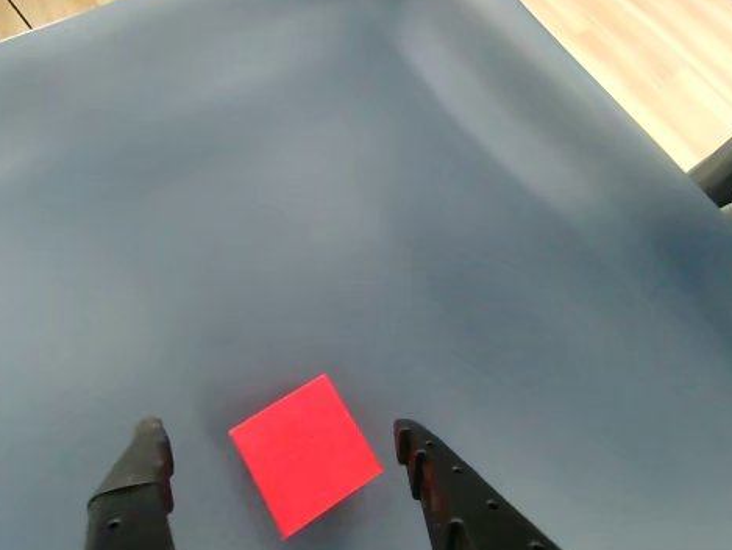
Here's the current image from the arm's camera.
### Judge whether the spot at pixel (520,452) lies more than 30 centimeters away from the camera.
No.

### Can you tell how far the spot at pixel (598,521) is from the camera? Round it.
It's roughly 15 centimeters from the lens.

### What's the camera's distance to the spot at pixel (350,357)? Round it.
16 centimeters or so.

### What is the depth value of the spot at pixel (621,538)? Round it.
It's 14 centimeters away.

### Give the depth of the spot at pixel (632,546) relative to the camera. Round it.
About 14 centimeters.

